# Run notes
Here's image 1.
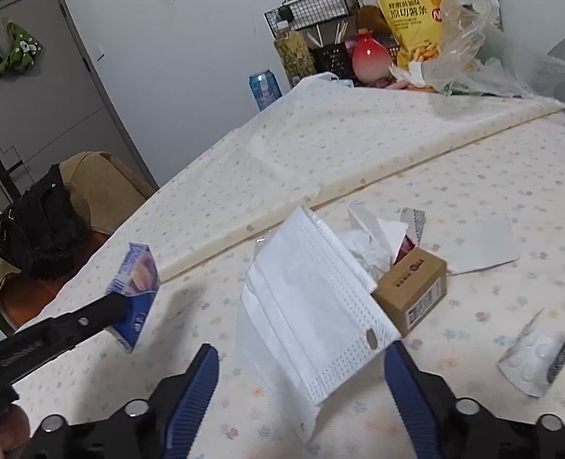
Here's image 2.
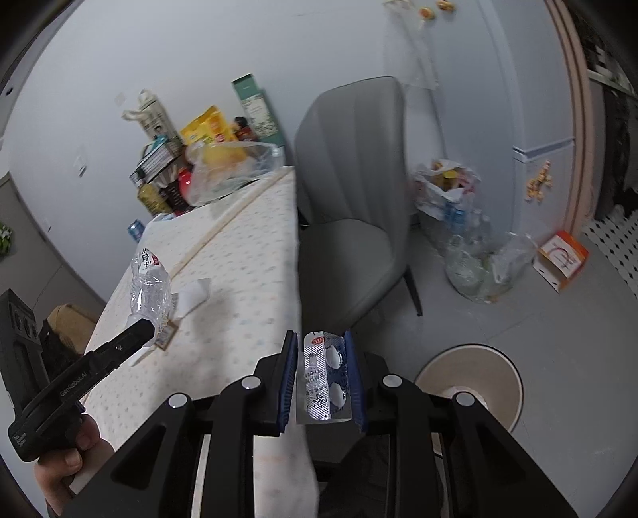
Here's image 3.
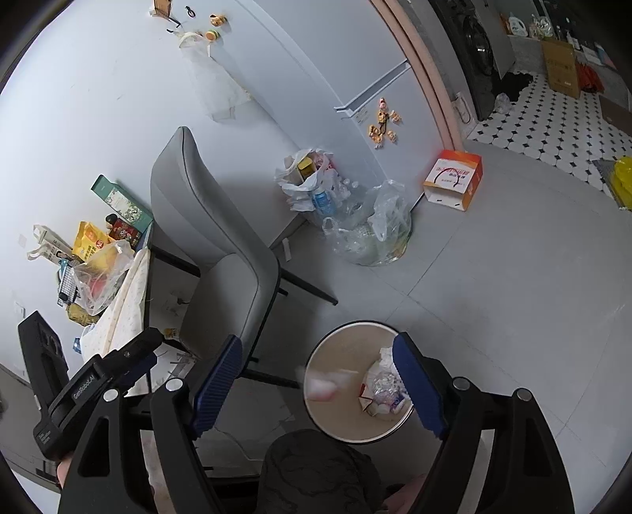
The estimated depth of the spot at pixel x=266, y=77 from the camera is 27 inches.
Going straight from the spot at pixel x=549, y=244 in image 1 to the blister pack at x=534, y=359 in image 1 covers 4 inches.
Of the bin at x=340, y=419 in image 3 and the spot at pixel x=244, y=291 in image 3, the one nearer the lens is the bin at x=340, y=419 in image 3.
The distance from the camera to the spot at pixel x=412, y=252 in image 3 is 37 inches.
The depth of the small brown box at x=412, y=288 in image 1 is 6 inches.
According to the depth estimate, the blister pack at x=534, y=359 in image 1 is 5 inches from the camera.
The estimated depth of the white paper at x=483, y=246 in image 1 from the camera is 8 inches.
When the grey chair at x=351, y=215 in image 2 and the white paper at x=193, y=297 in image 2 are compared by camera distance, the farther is the grey chair.
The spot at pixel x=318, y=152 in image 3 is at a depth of 40 inches.
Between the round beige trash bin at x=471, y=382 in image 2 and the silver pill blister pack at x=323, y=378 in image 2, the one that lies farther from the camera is the round beige trash bin.
